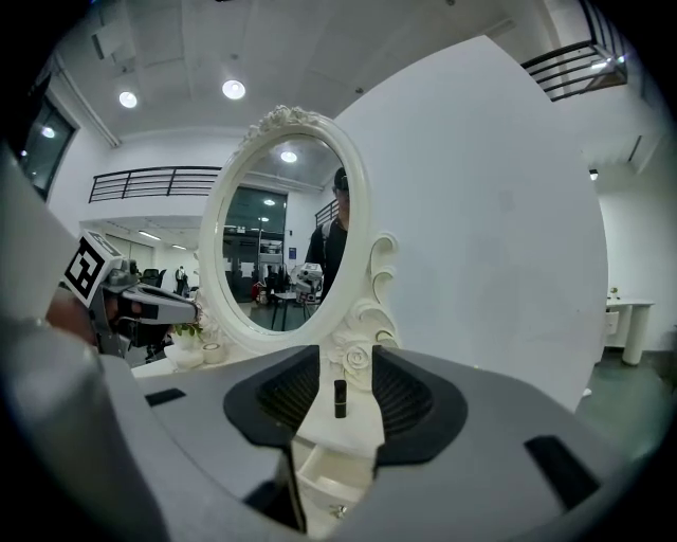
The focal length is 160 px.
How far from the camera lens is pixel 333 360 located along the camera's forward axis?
0.988 feet

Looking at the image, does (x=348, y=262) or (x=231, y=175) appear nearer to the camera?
(x=348, y=262)

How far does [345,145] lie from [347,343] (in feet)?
1.34

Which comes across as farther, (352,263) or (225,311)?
(225,311)

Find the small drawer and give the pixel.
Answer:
[335, 466]

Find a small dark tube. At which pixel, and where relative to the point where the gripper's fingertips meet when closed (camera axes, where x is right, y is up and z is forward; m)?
[341, 399], offset (0.006, -0.159, 0.112)

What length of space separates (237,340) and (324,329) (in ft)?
0.86

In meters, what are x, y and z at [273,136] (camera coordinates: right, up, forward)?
(-0.207, 0.404, 0.380)

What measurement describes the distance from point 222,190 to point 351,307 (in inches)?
21.66

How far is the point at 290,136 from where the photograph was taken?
0.38 metres

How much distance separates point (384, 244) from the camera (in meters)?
0.27

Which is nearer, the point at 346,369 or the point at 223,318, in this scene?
the point at 346,369

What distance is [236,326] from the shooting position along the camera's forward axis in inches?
14.66

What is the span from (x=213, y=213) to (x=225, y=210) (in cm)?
4.4

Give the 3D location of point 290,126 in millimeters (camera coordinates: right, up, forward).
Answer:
(-146, 404, 352)

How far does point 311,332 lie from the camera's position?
0.31m

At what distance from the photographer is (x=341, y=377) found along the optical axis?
11.77 inches

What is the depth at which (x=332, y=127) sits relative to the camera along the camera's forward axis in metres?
0.31

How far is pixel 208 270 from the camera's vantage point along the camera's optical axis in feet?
1.35
